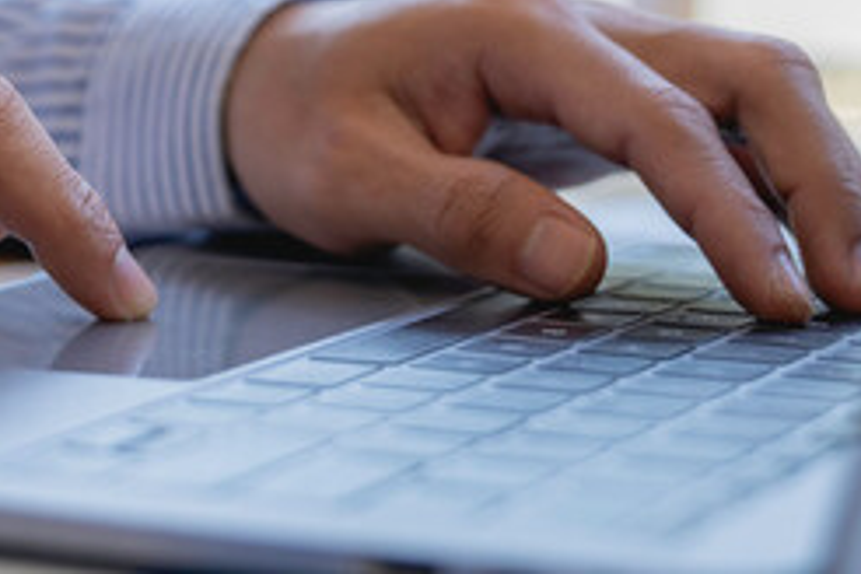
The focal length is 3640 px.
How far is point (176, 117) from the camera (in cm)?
91.8
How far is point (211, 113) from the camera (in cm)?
90.6
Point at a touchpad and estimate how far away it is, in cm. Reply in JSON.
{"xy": [180, 323], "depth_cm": 72.1}
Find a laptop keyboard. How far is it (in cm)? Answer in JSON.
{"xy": [516, 414], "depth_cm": 59.8}
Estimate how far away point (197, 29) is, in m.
0.928
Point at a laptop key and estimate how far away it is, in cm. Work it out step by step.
Location: (218, 456)
Edges: (127, 470), (316, 435)
Size in pixels = √((316 - 127)² + (470 - 435)²) = 192 px
Actual size ≈ 3.0 cm
Depth = focal length × actual size / size in pixels = 3640 × 3.0 / 192 = 56.9 cm
